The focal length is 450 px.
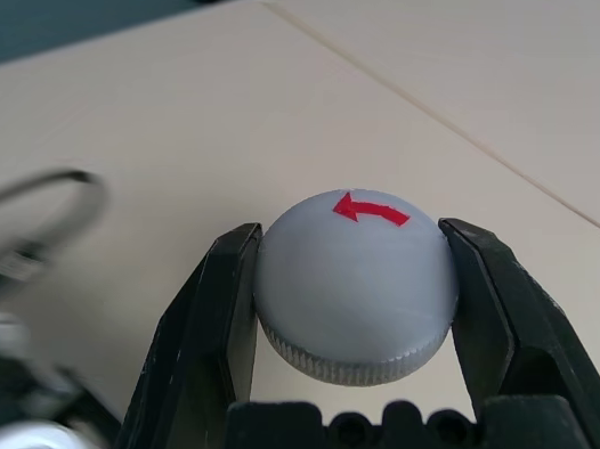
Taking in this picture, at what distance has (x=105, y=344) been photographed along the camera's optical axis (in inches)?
13.24

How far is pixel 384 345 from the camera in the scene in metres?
0.097

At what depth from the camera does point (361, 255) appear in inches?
4.13

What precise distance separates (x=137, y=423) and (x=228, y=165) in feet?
1.349

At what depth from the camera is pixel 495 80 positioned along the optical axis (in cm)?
58.9

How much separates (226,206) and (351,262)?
0.335 meters

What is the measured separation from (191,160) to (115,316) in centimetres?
18.5

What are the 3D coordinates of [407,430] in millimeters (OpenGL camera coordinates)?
(15, -28, -62)

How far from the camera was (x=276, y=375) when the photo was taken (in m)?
0.307

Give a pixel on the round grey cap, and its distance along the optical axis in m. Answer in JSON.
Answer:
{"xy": [356, 278], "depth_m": 0.101}

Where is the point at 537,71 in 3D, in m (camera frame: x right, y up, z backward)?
(0.333, 0.215, -0.606)

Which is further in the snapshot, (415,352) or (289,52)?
(289,52)

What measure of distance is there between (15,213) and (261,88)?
0.306m

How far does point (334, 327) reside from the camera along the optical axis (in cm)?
9.8

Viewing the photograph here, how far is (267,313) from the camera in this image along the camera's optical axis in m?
0.106

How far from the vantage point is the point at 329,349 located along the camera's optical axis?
0.098 metres

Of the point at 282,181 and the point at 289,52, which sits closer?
the point at 282,181

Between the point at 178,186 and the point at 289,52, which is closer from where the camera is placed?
the point at 178,186
